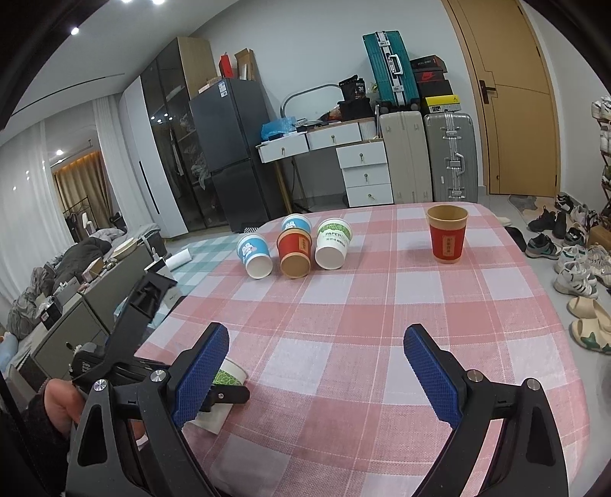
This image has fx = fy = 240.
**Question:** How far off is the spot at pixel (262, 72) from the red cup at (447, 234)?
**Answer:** Roughly 249.1 cm.

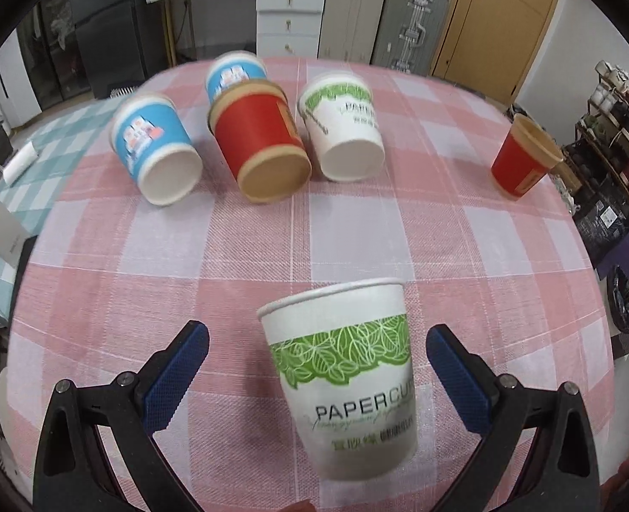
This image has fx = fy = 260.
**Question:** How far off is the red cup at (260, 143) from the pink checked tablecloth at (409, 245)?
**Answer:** Roughly 13.3 cm.

